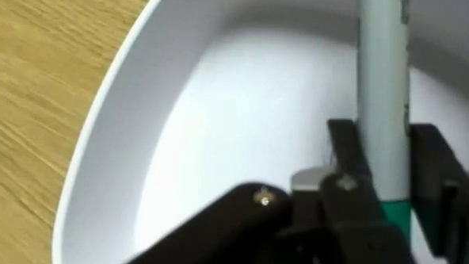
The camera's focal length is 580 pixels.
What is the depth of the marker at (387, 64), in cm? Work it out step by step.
Real size ~ 1.4 cm
Edges: (357, 64), (408, 64)
Apparent size = 408 - 357 = 51 px
Distance = focal length * real size / apparent size = 580 * 1.4 / 51 = 15.9 cm
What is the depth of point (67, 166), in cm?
28.6
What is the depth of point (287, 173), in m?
0.26
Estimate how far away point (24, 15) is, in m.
0.30
